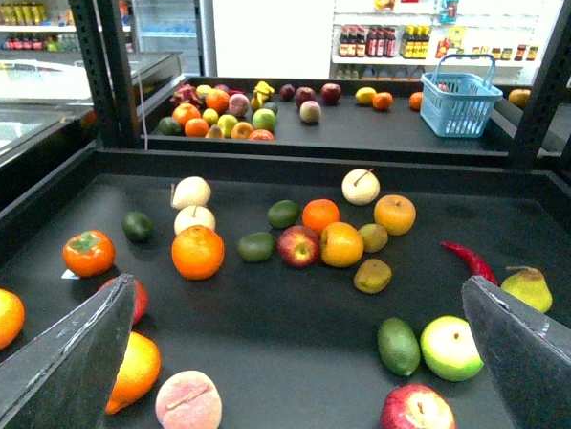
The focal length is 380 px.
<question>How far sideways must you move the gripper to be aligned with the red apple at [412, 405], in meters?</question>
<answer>0.163 to the right</answer>
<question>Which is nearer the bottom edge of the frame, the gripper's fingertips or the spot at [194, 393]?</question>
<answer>the spot at [194, 393]</answer>
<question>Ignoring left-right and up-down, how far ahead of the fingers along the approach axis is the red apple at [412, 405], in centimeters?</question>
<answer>18.8</answer>
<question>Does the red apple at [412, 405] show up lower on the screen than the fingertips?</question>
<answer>yes</answer>
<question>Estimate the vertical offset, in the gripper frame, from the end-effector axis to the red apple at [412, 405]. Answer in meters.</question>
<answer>0.353 down</answer>
